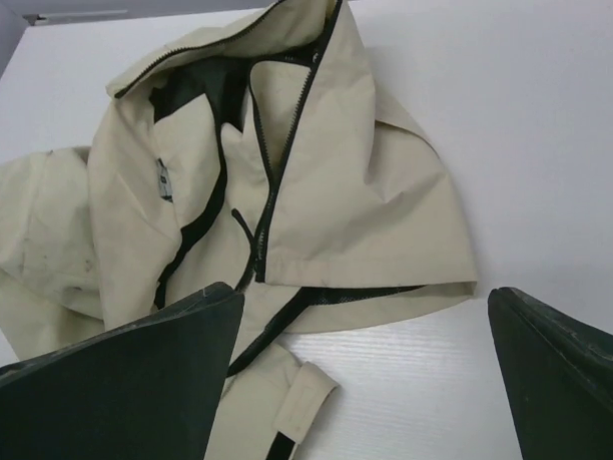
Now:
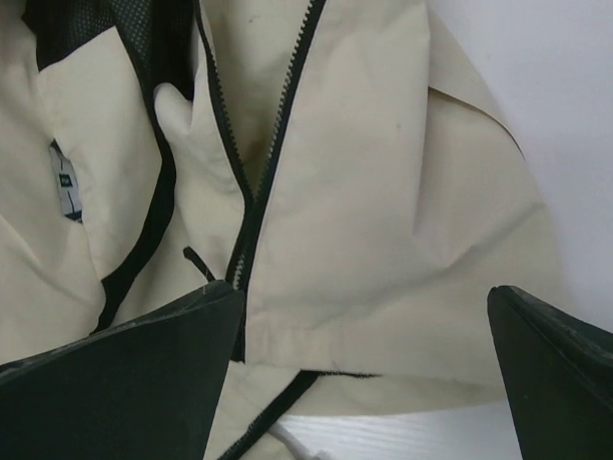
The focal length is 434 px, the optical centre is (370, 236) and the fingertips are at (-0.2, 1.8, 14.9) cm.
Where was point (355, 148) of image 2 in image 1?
[332, 143]
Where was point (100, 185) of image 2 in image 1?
[186, 175]
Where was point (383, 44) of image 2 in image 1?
[348, 94]
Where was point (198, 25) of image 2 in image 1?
[249, 90]
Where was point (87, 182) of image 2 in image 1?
[177, 176]
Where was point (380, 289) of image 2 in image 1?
[349, 224]
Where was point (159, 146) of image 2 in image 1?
[219, 158]
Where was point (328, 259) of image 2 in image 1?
[317, 205]
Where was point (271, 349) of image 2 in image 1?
[282, 272]
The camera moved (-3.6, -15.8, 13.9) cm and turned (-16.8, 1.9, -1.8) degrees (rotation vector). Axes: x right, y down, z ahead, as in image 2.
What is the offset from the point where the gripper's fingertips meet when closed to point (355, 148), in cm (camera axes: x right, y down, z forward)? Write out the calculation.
In image 1: (332, 143)
Lens distortion: small
Without the rotation = (332, 143) rotated by (16.8, -1.9, 1.8) degrees = (317, -6)
Disparity in y = -6 - 148 = -154 px
Pixels from centre = -6 - 236 = -242 px
Depth = (focal length * move down - pixels from centre * move ahead) / disparity = (434 * (-15.8) - (-242) * 13.9) / (-154) = (-6857.2 - (-3363.8)) / (-154) = -3493.4 / (-154) = 22.7 cm
Right of the camera = (x - centre x) * depth / focal length = (355 - 370) * 22.7 / 434 = -0.8 cm
Down from the camera = (y - centre y) * depth / focal length = (148 - 236) * 22.7 / 434 = -4.6 cm
Offset = (right, down, depth) - fingertips = (-0.8, -4.6, 22.7) - (-0.2, 1.8, 14.9) = (-0.6, -6.4, 7.8) cm
Between the fingers? no
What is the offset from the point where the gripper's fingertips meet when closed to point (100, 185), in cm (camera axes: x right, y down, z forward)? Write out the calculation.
In image 1: (186, 175)
Lens distortion: small
Without the rotation = (186, 175) rotated by (16.8, -1.9, 1.8) degrees = (155, 26)
Disparity in y = 26 - 185 = -159 px
Pixels from centre = 26 - 236 = -210 px
Depth = (focal length * move down - pixels from centre * move ahead) / disparity = (434 * (-15.8) - (-210) * 13.9) / (-159) = (-6857.2 - (-2919)) / (-159) = -3938.2 / (-159) = 24.8 cm
Right of the camera: about -15.6 cm
Down from the camera: about -2.9 cm
Offset = (right, down, depth) - fingertips = (-15.6, -2.9, 24.8) - (-0.2, 1.8, 14.9) = (-15.4, -4.7, 9.9) cm
Between the fingers? no
